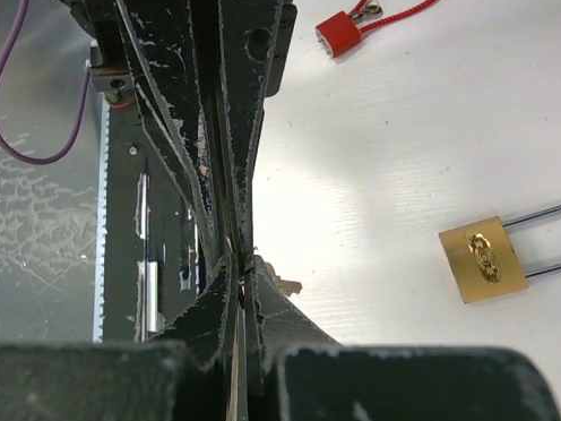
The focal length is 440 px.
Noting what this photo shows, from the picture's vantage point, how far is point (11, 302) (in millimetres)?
496

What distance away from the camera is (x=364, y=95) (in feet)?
1.361

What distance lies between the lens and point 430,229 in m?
0.370

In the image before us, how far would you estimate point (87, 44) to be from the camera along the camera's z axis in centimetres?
54.9

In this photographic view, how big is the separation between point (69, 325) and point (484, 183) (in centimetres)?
43.0

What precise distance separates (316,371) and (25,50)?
0.704 m

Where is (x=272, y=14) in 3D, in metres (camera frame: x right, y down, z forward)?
(-0.002, -0.054, 0.121)

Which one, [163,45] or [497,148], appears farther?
[497,148]

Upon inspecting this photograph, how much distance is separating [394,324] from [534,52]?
250mm

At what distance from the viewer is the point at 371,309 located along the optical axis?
37.0cm

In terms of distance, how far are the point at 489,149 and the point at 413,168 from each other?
0.059m

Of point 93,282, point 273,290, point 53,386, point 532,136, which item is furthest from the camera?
point 93,282

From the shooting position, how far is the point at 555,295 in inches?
13.05

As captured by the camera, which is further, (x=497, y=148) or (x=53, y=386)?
(x=497, y=148)

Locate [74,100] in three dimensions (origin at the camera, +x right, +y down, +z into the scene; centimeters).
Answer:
(-25.9, -13.9, 53.6)

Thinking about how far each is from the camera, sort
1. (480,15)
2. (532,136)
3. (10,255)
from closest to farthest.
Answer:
1. (532,136)
2. (480,15)
3. (10,255)

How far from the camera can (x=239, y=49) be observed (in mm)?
125

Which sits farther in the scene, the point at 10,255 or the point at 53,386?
the point at 10,255

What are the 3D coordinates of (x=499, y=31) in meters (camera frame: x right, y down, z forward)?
(0.186, -0.153, 0.387)

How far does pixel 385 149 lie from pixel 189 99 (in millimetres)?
294

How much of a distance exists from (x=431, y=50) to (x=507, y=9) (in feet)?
0.220

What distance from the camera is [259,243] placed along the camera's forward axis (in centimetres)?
41.6

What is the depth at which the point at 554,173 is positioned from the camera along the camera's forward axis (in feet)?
1.147
